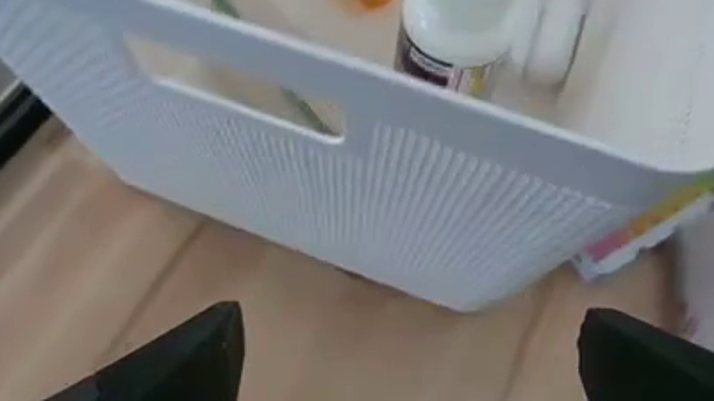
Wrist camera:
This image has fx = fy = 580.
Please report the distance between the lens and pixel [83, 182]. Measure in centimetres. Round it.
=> Close to 38 cm.
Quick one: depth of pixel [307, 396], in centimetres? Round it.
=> About 32 cm.
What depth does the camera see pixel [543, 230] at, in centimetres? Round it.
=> Maybe 19 cm.
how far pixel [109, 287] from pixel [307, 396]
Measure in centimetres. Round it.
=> Approximately 14 cm.
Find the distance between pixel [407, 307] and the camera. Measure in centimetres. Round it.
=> Approximately 35 cm.
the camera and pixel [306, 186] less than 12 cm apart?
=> no
